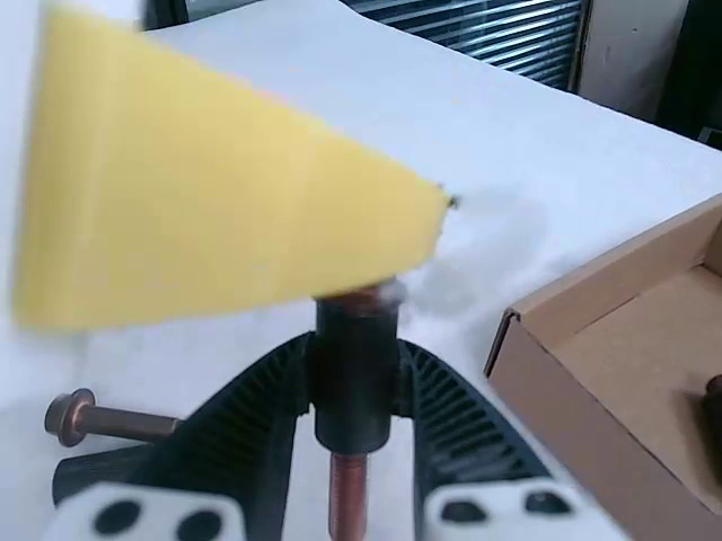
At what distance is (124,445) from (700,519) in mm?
191

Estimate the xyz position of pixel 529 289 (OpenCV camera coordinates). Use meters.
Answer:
(0.085, 0.010, 0.272)

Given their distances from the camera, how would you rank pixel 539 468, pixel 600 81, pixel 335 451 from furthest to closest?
pixel 600 81 → pixel 335 451 → pixel 539 468

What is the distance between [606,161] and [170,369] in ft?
1.10

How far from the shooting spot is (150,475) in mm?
82

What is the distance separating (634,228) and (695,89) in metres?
1.60

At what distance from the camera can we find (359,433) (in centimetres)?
12.4

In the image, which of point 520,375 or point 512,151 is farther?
point 512,151

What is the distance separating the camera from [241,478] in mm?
84

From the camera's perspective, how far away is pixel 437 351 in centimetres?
23.4

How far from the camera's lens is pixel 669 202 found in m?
0.35

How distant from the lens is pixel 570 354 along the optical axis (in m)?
0.23

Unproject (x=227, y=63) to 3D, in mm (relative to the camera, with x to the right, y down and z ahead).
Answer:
(-139, -203, 501)

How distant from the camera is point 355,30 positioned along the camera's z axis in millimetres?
598

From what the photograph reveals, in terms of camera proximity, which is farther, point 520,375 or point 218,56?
point 218,56

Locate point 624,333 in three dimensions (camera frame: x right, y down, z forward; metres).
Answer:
(0.123, 0.030, 0.246)

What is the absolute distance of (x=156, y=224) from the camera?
2.54 inches

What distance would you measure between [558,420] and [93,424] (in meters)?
0.17

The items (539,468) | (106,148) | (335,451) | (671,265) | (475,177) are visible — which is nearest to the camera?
(106,148)

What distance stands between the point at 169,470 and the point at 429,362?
5.8 centimetres

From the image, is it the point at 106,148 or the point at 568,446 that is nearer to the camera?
the point at 106,148

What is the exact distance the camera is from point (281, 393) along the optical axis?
0.349 ft

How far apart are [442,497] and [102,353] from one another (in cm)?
19.5
